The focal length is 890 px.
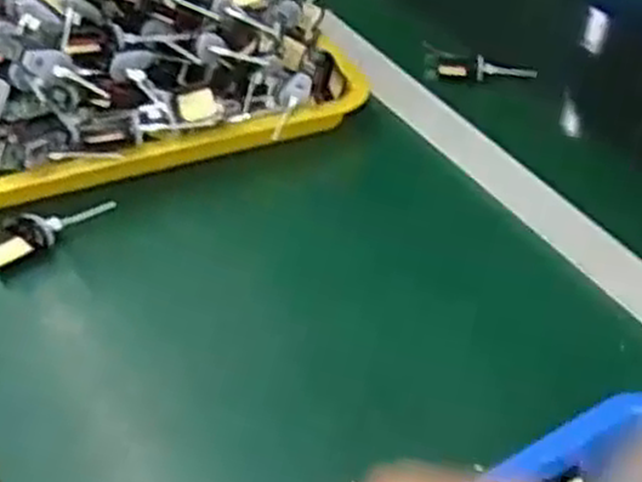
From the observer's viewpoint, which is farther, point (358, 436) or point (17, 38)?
point (17, 38)

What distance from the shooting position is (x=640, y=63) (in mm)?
1021

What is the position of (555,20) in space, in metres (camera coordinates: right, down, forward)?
(0.287, -0.271, 1.069)

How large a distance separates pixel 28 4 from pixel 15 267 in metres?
0.205

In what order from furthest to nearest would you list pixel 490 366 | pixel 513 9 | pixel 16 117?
pixel 513 9 → pixel 16 117 → pixel 490 366

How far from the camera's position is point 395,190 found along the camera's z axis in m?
0.612

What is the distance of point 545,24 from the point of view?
1.078 metres

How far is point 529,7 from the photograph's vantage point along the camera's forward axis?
109.1cm

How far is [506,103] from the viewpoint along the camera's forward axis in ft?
3.463

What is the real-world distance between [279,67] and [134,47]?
0.371 ft

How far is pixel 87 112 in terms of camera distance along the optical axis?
0.682 metres

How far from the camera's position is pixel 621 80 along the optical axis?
1.038m

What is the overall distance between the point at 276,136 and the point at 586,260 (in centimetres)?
25.1

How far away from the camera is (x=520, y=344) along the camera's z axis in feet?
1.787

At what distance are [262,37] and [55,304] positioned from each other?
0.912ft

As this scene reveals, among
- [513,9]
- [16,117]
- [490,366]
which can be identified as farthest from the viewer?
[513,9]

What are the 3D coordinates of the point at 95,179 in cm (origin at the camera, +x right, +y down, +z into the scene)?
(-16.1, -4.5, 66.0)

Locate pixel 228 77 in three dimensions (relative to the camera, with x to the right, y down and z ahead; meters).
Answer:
(-0.071, -0.128, 0.704)

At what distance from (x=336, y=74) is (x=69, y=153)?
23.7cm

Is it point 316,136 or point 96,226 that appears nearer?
point 96,226

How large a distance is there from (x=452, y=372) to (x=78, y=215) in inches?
11.32

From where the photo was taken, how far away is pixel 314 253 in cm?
59.7

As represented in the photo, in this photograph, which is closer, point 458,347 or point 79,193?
point 458,347
